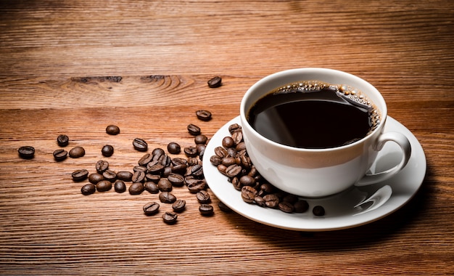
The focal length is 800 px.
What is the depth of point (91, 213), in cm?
56.9
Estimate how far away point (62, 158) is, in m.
0.621
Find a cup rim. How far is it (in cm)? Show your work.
Location: (312, 70)
Opposite edges: (241, 104), (386, 112)
Size in pixels = √((386 - 241)² + (112 - 104)²) = 145 px
Real size ≈ 10.2 cm
Distance from the camera = focal length · real size / size in pixels = 800 · 10.2 / 145 = 56.3 cm
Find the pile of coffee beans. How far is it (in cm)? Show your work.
Location: (252, 179)
Opposite edges: (217, 147), (323, 215)
Size in pixels = √((323 - 217)² + (215 - 147)²) = 126 px
Real size ≈ 8.7 cm
Distance from the camera = focal length · real size / size in pixels = 800 · 8.7 / 126 = 55.2 cm
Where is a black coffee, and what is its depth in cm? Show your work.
Location: (313, 115)
Opposite edges: (248, 115), (378, 116)
Size in pixels = √((378 - 248)² + (116 - 115)²) = 130 px
Real size ≈ 9.0 cm
Distance from the camera = focal length · real size / size in pixels = 800 · 9.0 / 130 = 55.4 cm
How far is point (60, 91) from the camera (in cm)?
70.8
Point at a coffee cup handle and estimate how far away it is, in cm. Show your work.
Location: (396, 168)
Opposite edges: (365, 185), (404, 135)
Size in pixels = √((404 - 365)² + (185 - 135)²) = 63 px
Real size ≈ 4.1 cm
Distance from the camera = focal length · real size / size in pixels = 800 · 4.1 / 63 = 52.1 cm
